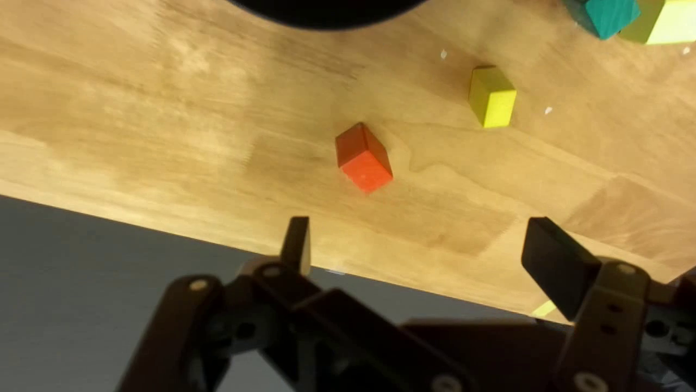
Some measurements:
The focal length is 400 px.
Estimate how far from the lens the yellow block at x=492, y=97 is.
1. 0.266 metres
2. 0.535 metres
1.
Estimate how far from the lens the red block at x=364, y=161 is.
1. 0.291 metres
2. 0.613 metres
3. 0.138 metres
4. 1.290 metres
1.
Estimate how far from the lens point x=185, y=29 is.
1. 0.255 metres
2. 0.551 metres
1.
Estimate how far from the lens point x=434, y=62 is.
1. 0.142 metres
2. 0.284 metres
2.
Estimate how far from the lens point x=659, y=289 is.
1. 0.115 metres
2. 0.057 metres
1.
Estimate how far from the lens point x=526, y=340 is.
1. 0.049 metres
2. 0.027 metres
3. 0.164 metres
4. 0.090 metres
4.
